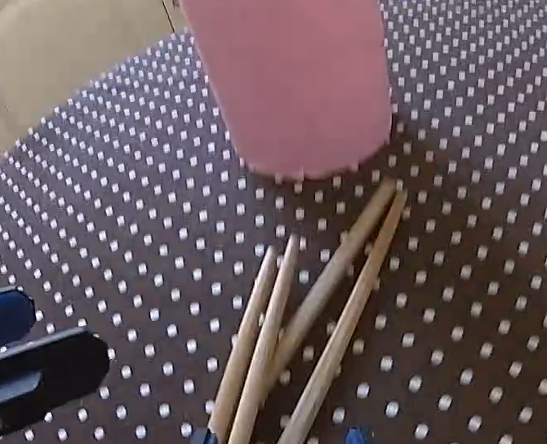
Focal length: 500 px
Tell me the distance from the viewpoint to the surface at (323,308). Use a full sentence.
From the viewpoint of this photo, the surface at (323,308) is 18.2 centimeters away.

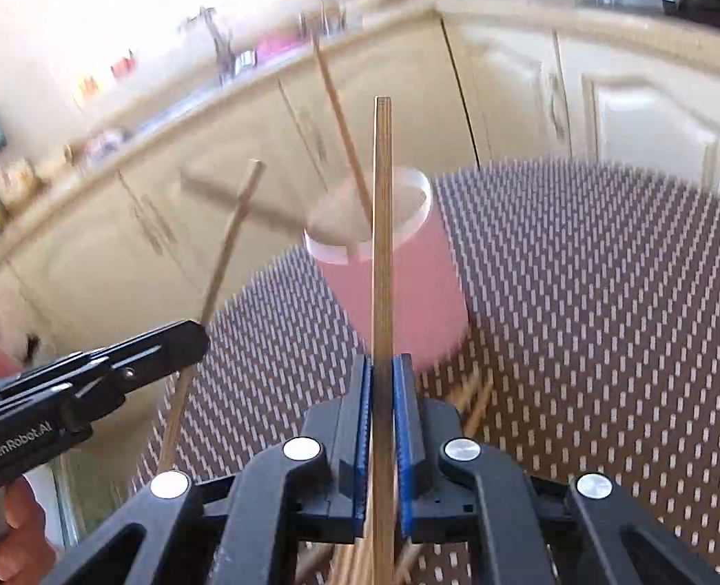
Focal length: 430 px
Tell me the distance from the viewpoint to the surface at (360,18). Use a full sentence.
From the viewpoint of this photo, the surface at (360,18) is 97.4 centimeters away.

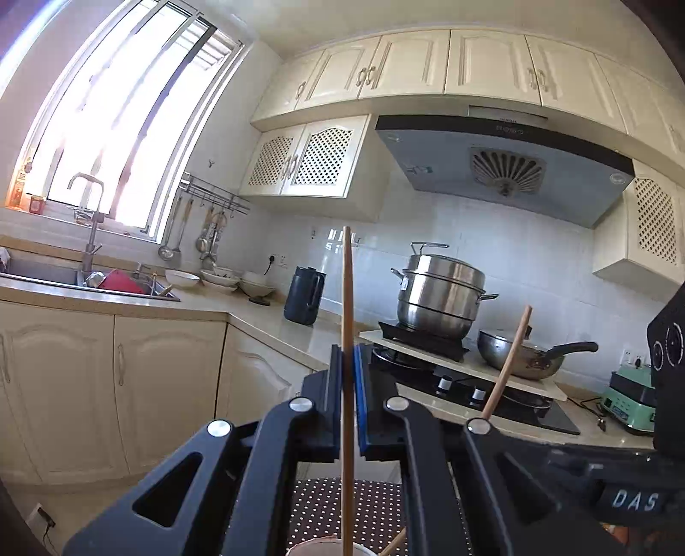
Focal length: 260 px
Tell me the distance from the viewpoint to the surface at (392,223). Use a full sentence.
From the viewpoint of this photo, the surface at (392,223) is 127.9 centimeters away.

